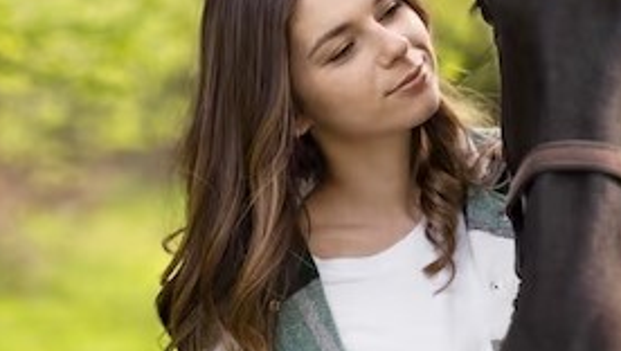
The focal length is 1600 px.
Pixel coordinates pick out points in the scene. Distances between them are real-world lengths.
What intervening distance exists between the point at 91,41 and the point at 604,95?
6.69 m

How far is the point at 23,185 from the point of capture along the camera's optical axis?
23.3 m

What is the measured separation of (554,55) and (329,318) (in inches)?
25.1

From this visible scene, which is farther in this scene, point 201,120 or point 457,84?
point 457,84

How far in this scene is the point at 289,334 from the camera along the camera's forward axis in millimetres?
2391

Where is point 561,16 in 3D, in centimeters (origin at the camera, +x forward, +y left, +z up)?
(193, -30, 19)

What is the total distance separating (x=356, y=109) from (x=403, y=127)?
77 mm

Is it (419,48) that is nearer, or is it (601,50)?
(601,50)

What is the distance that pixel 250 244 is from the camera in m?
2.44

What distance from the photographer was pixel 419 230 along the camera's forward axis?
97.5 inches

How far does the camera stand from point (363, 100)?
240cm

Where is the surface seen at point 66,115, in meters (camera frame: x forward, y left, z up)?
(21.12, 3.22, 0.79)

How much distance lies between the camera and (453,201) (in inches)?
98.7

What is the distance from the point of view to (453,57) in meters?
6.78

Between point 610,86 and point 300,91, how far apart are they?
690mm

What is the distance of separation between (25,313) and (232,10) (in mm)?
15068

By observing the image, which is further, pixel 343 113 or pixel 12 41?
pixel 12 41

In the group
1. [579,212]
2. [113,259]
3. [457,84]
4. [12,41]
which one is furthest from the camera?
[113,259]

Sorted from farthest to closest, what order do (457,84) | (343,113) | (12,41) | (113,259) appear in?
(113,259) > (12,41) > (457,84) > (343,113)

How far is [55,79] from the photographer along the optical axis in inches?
307

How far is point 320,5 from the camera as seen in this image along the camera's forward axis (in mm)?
2452

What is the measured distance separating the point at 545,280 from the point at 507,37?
0.34 metres

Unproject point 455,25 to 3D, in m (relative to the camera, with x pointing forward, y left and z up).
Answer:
(8.22, -0.74, 0.76)
